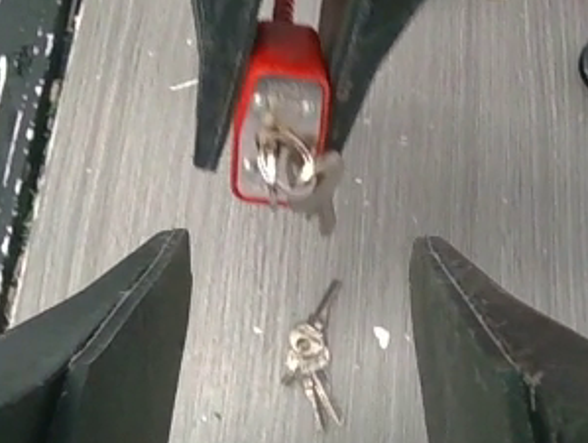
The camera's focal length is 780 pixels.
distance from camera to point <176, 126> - 43.1 centimetres
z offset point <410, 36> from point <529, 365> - 35.3 centimetres
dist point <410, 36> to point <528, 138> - 8.9 centimetres
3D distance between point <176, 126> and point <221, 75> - 26.9 centimetres
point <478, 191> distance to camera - 41.2 centimetres
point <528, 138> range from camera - 41.8 centimetres
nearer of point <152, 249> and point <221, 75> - point <152, 249>
